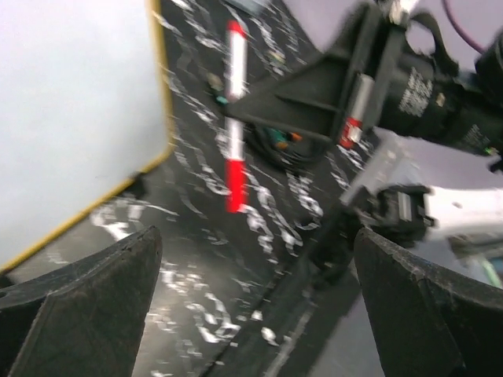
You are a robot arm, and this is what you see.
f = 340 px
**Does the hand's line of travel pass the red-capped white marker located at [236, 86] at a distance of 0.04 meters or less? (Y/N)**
Y

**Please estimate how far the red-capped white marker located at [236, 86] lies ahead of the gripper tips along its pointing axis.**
around 0.145 meters

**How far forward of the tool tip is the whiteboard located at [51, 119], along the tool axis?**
around 0.128 meters

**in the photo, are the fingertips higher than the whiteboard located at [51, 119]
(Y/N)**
N

